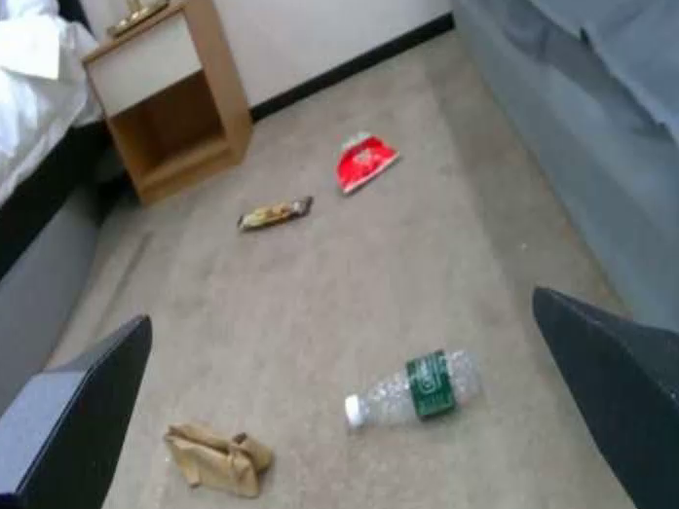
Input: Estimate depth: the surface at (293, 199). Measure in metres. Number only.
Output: 1.30
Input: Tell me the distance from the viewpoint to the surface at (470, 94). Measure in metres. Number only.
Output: 1.34
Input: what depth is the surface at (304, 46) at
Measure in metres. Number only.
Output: 1.83
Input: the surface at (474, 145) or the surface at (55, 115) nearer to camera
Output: surface at (474, 145)
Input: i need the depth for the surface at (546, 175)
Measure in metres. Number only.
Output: 0.90
